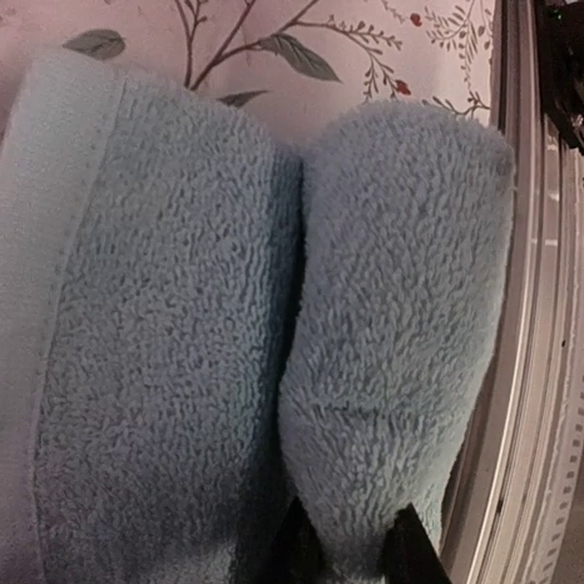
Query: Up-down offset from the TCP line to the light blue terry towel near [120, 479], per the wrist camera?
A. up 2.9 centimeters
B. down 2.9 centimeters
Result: A
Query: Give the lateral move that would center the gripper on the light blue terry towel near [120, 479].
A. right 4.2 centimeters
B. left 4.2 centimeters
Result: B
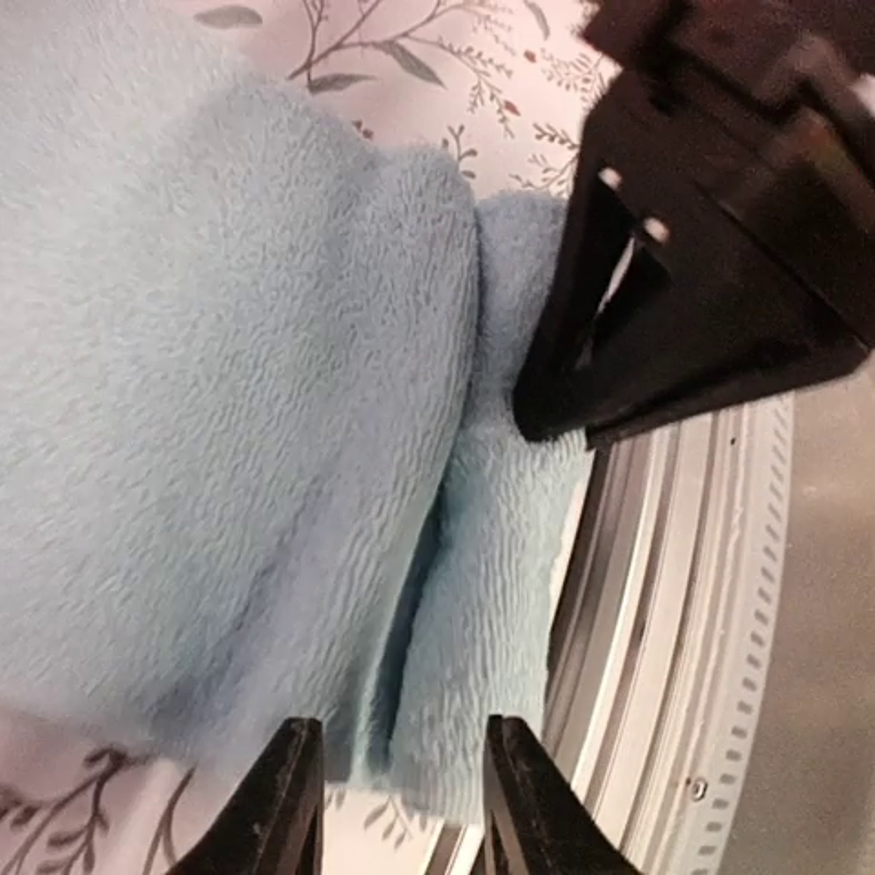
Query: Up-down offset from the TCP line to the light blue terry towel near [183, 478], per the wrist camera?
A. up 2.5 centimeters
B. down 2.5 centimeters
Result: A
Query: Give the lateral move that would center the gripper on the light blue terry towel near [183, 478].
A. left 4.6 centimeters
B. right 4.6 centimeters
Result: A
